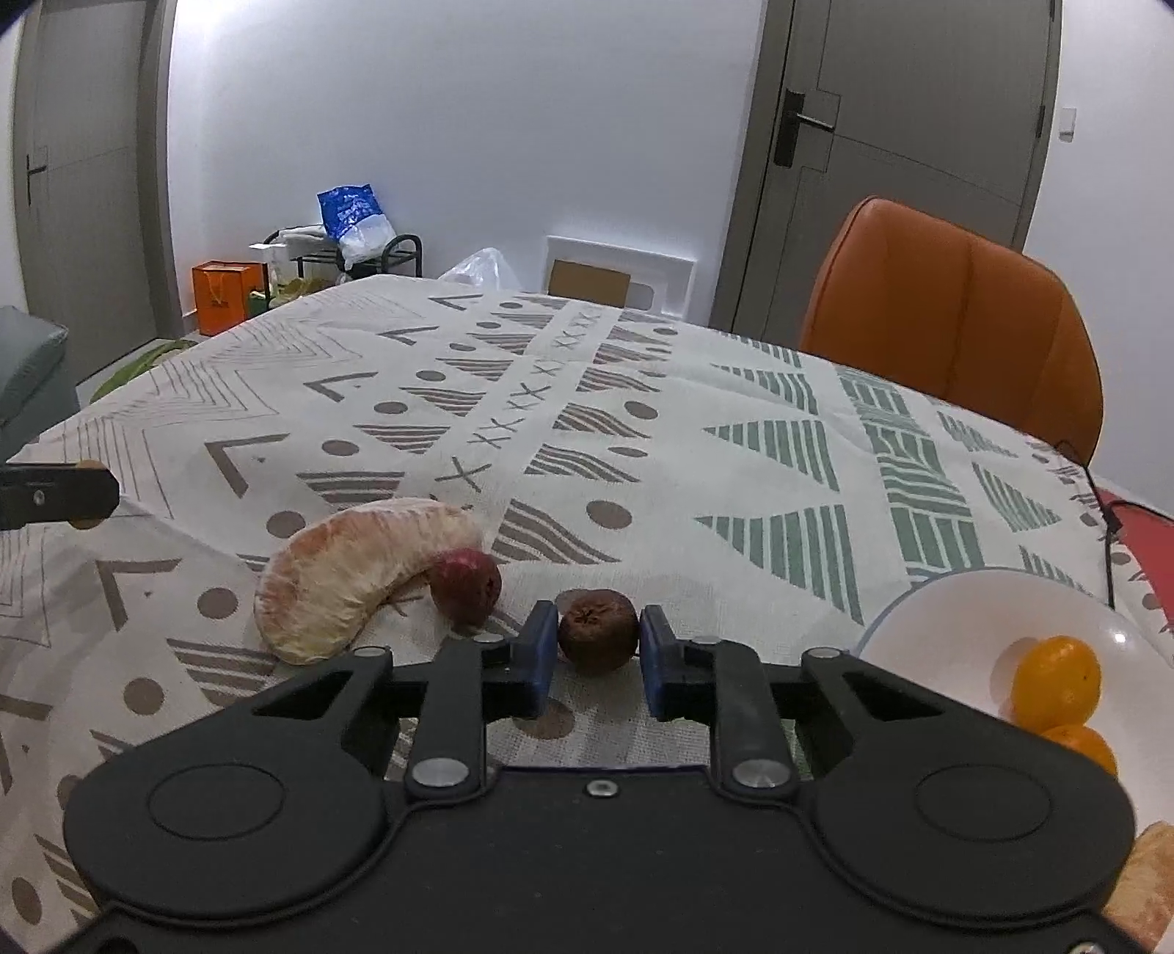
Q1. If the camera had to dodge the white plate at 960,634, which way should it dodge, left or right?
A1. left

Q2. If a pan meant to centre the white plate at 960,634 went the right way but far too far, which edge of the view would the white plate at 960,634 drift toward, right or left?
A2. left

